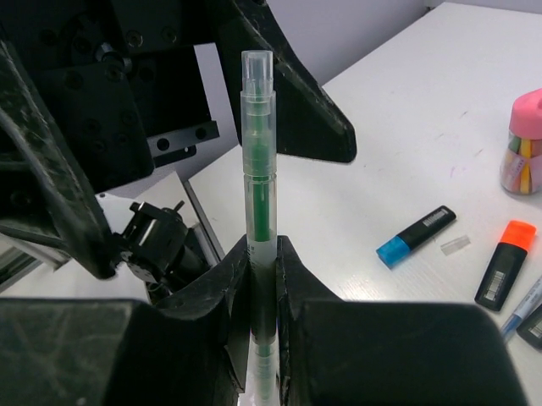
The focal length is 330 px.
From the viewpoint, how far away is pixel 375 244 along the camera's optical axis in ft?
1.419

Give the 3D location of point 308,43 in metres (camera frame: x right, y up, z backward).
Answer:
(0.065, 0.338, -0.712)

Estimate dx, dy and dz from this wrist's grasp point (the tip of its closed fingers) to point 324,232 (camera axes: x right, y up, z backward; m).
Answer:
(0.072, -0.026, -0.327)

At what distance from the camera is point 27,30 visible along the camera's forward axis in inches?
4.90

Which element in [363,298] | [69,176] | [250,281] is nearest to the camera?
[69,176]

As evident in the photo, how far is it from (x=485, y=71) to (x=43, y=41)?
2.061 ft

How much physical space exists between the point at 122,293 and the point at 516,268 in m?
0.564

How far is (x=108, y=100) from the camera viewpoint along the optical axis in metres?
0.133

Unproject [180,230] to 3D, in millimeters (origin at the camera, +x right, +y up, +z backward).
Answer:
(-128, -39, -435)

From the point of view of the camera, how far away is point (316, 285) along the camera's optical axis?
89mm

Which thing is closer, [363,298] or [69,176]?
[69,176]

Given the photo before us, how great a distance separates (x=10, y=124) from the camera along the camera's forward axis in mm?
79

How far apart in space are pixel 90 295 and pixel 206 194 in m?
0.273

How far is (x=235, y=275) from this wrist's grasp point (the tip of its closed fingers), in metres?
0.053

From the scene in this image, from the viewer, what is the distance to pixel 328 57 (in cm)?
74.9

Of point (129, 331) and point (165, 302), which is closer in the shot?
point (129, 331)

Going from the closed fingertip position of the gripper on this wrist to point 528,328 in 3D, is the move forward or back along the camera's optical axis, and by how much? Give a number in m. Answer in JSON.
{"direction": "forward", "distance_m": 0.155}

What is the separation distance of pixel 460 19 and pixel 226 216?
618mm

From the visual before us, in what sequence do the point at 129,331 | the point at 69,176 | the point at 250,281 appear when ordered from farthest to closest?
the point at 250,281 > the point at 69,176 > the point at 129,331

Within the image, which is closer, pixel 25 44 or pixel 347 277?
pixel 25 44

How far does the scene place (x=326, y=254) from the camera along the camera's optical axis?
1.484 ft

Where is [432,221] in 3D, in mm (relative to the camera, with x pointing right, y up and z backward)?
(189, -25, -406)

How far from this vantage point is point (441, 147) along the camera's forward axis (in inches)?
19.19

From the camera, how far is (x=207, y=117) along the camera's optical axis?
17.3cm

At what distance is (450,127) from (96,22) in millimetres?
502

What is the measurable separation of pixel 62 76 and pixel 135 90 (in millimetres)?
31

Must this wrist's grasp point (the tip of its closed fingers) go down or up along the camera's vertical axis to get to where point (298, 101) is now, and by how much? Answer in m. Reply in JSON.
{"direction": "up", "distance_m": 0.054}
